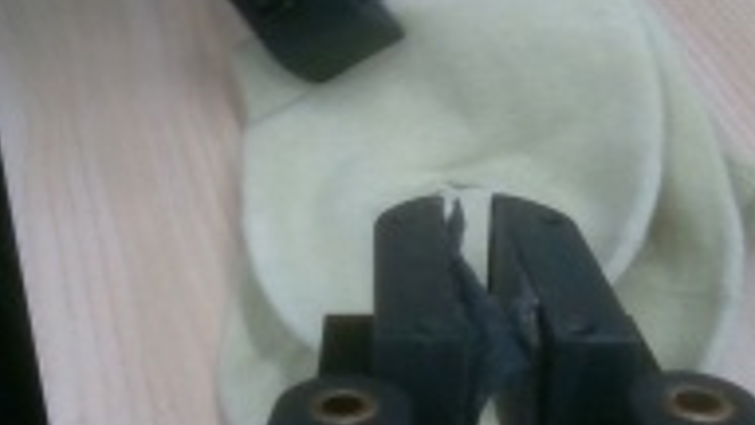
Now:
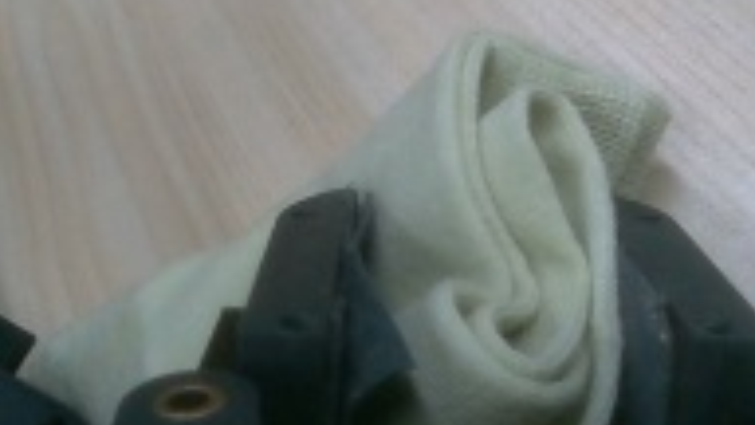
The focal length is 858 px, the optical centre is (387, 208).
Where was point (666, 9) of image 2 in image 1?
[746, 46]
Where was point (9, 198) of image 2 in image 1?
[176, 36]
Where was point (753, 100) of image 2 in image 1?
out of view
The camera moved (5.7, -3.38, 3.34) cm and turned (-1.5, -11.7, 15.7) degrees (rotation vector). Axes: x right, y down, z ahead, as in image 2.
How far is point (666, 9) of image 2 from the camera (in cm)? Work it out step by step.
Same point in image 1: (746, 46)
Lens distortion: small
Without the rotation = (746, 46) rotated by (1.5, 11.7, -15.7) degrees = (905, -124)
Parallax in x = 905 − 666 = 239 px
Pixels from centre = 905 − 387 = 518 px
Depth = (focal length × move right − pixels from centre × move ahead) ÷ parallax = (858 × 5.7 − 518 × 3.34) ÷ 239 = (4890.6 − 1730.12) ÷ 239 = 3160.48 ÷ 239 = 13.2 cm
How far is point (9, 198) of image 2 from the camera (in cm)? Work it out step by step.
Same point in image 1: (176, 36)
Lens distortion: small
Without the rotation = (176, 36) rotated by (1.5, 11.7, -15.7) degrees = (312, 57)
Parallax in x = 312 − 9 = 303 px
Pixels from centre = 312 − 387 = -75 px
Depth = (focal length × move right − pixels from centre × move ahead) ÷ parallax = (858 × 5.7 − (-75) × 3.34) ÷ 303 = (4890.6 − (-250.5)) ÷ 303 = 5141.1 ÷ 303 = 17.0 cm
